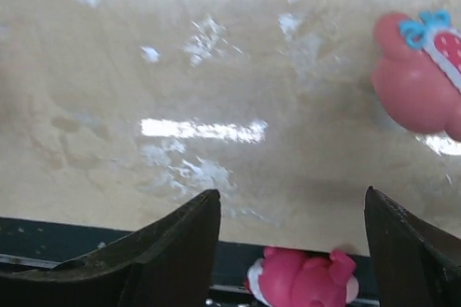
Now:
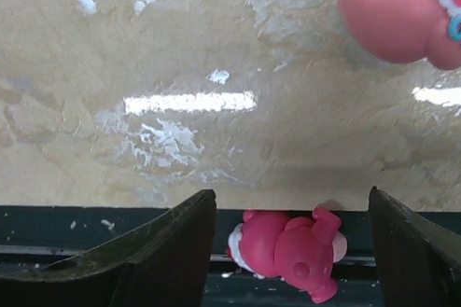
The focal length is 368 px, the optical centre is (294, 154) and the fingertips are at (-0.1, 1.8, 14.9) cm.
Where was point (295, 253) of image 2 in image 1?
[311, 291]
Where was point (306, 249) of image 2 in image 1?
[322, 288]
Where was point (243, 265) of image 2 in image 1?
[260, 298]
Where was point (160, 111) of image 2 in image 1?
[200, 150]
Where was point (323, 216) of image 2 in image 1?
[339, 259]
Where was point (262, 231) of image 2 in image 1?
[282, 267]
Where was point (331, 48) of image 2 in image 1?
[360, 111]
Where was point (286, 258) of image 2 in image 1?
[303, 296]
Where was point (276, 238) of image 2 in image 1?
[295, 275]
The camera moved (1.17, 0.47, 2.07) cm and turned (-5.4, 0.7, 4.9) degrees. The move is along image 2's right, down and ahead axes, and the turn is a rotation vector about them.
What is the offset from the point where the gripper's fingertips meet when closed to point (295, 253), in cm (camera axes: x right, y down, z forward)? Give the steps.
Same point in image 1: (311, 291)
Lens distortion: small
Without the rotation = (311, 291) rotated by (5.4, -0.7, -4.9) degrees = (316, 251)
Shift in x = 316 − 295 = 21 px
Pixels from centre = 316 − 294 = 22 px
Depth = (focal length × move right − pixels from centre × move ahead) / shift = (368 × 1.17 − 22 × 2.07) / 21 = (430.56 − 45.54) / 21 = 385.02 / 21 = 18.3 cm
Right of the camera = (x − centre x) × depth / focal length = (295 − 294) × 18.3 / 368 = 0.0 cm
Down from the camera = (y − centre y) × depth / focal length = (253 − 154) × 18.3 / 368 = 4.9 cm
From the fingertips = (right, down, depth) − fingertips = (0.0, 4.9, 18.3) − (-0.1, 1.8, 14.9) = (0.1, 3.1, 3.4) cm
Would the fingertips close on that exact spot? no
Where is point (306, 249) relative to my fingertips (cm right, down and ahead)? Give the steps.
Same point in image 1: (322, 288)
Lens distortion: small
Without the rotation = (322, 288) rotated by (5.4, -0.7, -4.9) degrees = (326, 247)
Shift in x = 326 − 306 = 20 px
Pixels from centre = 326 − 294 = 32 px
Depth = (focal length × move right − pixels from centre × move ahead) / shift = (368 × 1.17 − 32 × 2.07) / 20 = (430.56 − 66.24) / 20 = 364.32 / 20 = 18.2 cm
Right of the camera = (x − centre x) × depth / focal length = (306 − 294) × 18.2 / 368 = 0.6 cm
Down from the camera = (y − centre y) × depth / focal length = (249 − 154) × 18.2 / 368 = 4.7 cm
From the fingertips = (right, down, depth) − fingertips = (0.6, 4.7, 18.2) − (-0.1, 1.8, 14.9) = (0.7, 2.9, 3.3) cm
Would the fingertips close on that exact spot? no
